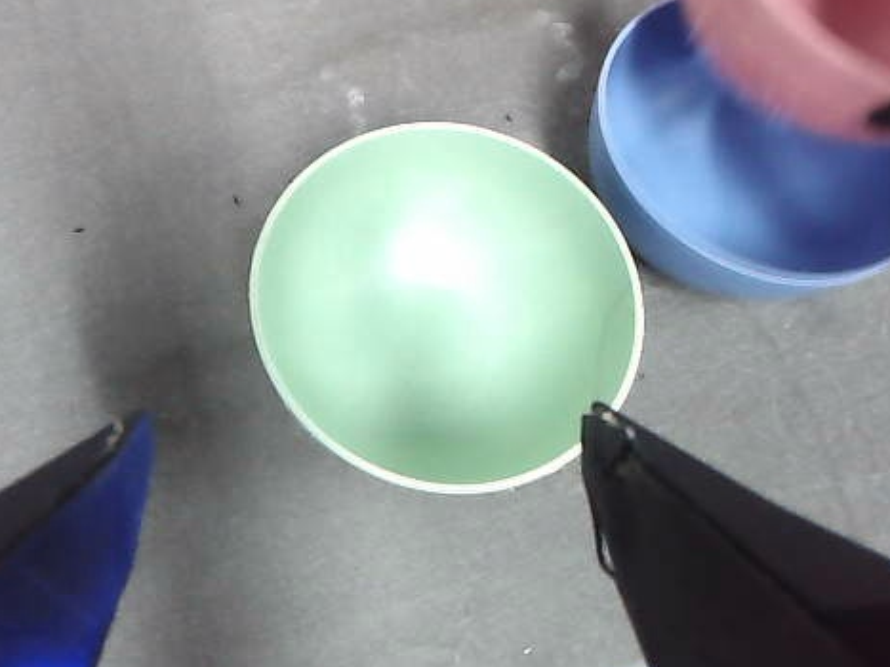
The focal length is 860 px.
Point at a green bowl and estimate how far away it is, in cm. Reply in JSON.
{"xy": [445, 296], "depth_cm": 39.4}
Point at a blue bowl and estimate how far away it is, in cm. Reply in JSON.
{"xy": [742, 202], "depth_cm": 42.2}
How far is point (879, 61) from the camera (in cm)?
35.3
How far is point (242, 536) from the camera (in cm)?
35.7
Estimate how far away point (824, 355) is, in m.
0.406
